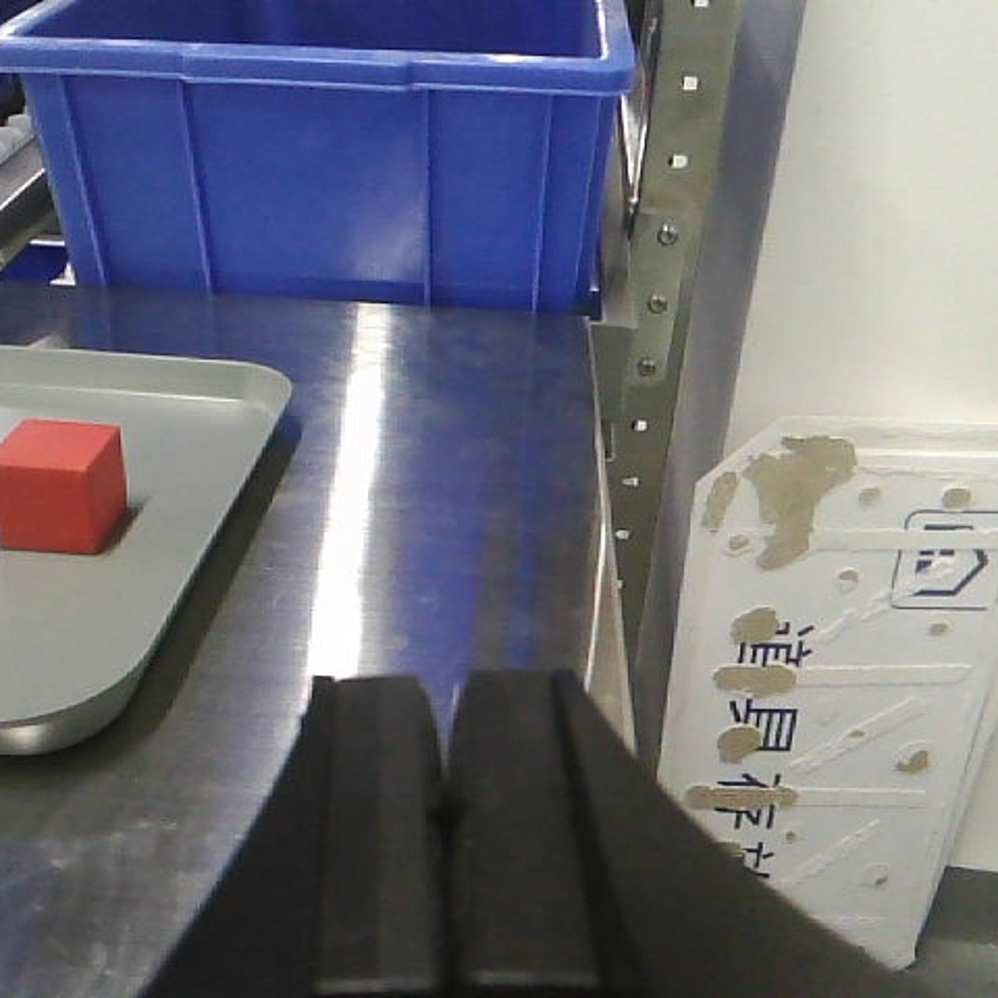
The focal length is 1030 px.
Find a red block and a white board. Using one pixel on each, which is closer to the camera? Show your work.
Red block: pixel (55, 485), depth ≈ 35.3 cm
White board: pixel (859, 666), depth ≈ 97.1 cm
Depths: 35.3 < 97.1
Closer to the camera: red block
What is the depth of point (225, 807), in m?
0.280
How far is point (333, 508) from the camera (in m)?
0.413
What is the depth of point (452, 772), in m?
0.097
